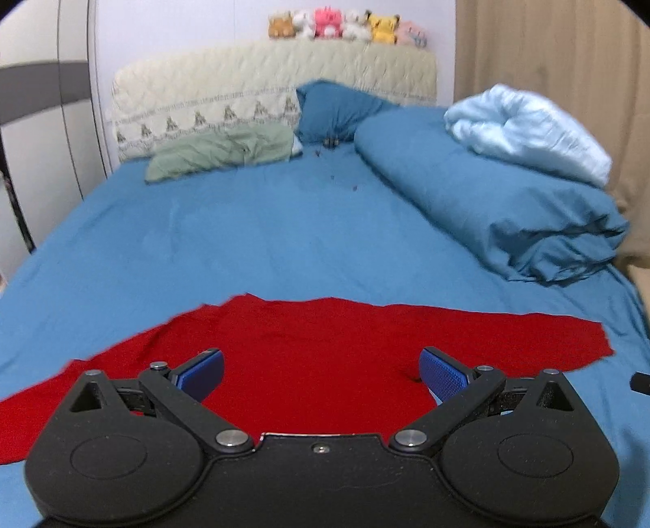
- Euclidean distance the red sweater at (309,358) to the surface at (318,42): 1480 mm.
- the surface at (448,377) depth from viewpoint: 108 mm.
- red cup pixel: No red cup in view.
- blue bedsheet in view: YES.
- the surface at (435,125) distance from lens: 762 mm.
